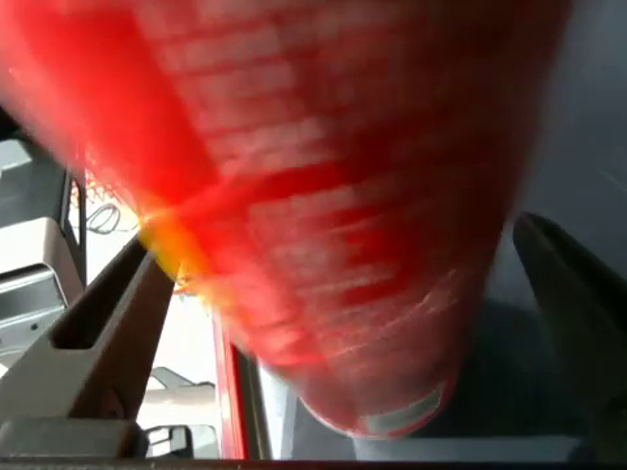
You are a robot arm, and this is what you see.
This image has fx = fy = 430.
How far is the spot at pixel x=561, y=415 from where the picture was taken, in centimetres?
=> 16.2 centimetres.
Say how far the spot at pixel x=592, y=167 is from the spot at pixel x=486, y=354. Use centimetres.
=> 12.1 centimetres.
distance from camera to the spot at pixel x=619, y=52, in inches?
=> 10.4 inches.
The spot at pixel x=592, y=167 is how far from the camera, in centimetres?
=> 22.0 centimetres.
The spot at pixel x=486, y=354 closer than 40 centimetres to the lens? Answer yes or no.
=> Yes.
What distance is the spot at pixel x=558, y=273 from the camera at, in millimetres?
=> 97 millimetres.
